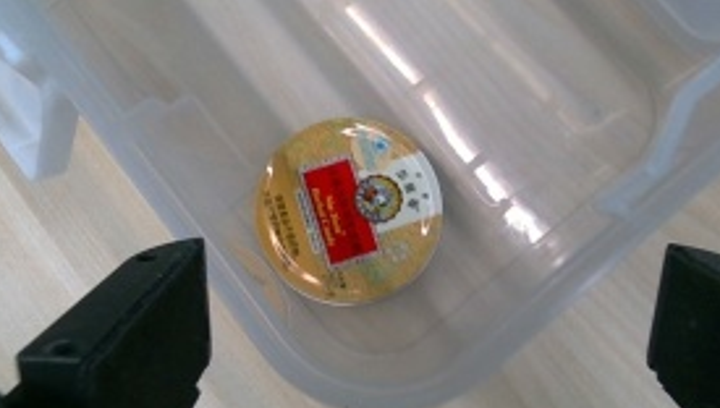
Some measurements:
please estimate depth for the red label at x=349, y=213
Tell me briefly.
In camera coordinates, the red label at x=349, y=213 has a depth of 210 millimetres.

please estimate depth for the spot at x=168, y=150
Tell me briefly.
In camera coordinates, the spot at x=168, y=150 has a depth of 242 millimetres.

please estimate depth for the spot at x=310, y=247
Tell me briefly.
In camera coordinates, the spot at x=310, y=247 has a depth of 208 millimetres.

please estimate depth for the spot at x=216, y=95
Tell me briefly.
In camera coordinates, the spot at x=216, y=95 has a depth of 247 millimetres.

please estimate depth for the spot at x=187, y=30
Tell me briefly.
In camera coordinates, the spot at x=187, y=30 has a depth of 253 millimetres.

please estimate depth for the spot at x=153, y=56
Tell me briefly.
In camera coordinates, the spot at x=153, y=56 has a depth of 251 millimetres.

